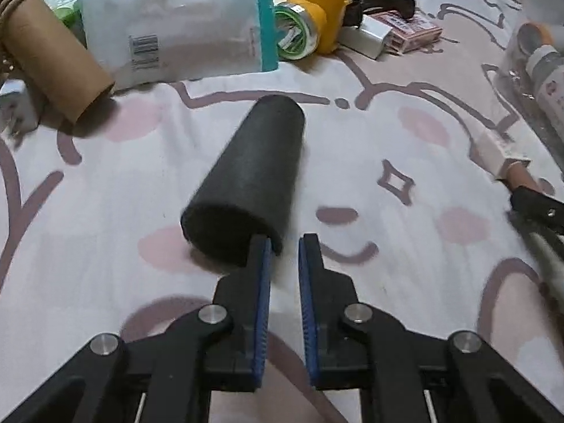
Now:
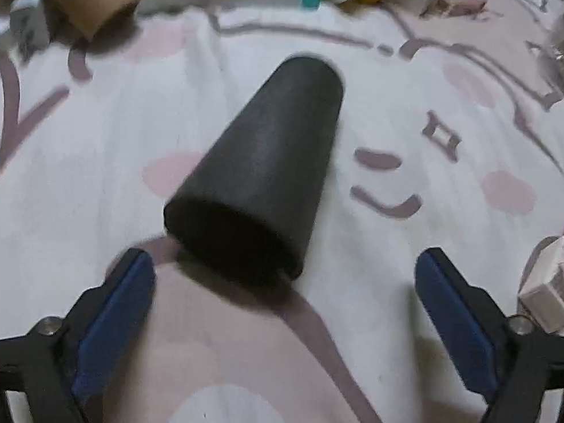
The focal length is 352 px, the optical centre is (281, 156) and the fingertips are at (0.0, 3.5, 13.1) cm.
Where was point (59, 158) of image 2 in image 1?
[64, 237]
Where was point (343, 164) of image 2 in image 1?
[306, 223]
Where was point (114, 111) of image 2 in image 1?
[106, 191]
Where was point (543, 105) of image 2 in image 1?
[498, 131]
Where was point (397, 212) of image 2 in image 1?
[356, 260]
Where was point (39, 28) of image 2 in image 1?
[27, 112]
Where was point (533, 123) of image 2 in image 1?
[488, 153]
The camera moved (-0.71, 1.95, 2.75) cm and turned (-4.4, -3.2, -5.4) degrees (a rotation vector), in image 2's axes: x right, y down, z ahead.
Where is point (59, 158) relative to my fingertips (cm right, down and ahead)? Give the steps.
In image 1: (64, 237)
Lens distortion: too large to triangulate
Depth ≈ 13.6 cm
Right of the camera ≈ -10.0 cm
Down from the camera ≈ 0.1 cm
From the fingertips = (right, down, depth) - fingertips = (-10.0, 0.1, 13.6) - (0.0, 3.5, 13.1) = (-10.0, -3.4, 0.5) cm
Between the fingers? no
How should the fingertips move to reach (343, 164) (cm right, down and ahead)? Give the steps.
In image 1: (306, 223)
Lens distortion: small
Without the rotation = (306, 223) rotated by (4.4, 3.2, 5.4) degrees = (320, 199)
Parallax in y = 199 - 164 = 35 px
Pixels from centre = 199 - 156 = 43 px
Depth = (focal length · move down - pixels from centre · move ahead) / parallax = (352 · 1.95 - 43 · 2.75) / 35 = (686.4 - 118.25) / 35 = 568.15 / 35 = 16.2 cm
Right of the camera = (x - centre x) · depth / focal length = (343 - 281) · 16.2 / 352 = 2.9 cm
Down from the camera = (y - centre y) · depth / focal length = (164 - 156) · 16.2 / 352 = 0.4 cm
From the fingertips = (right, down, depth) - fingertips = (2.9, 0.4, 16.2) - (0.0, 3.5, 13.1) = (2.9, -3.1, 3.1) cm
Between the fingers? no
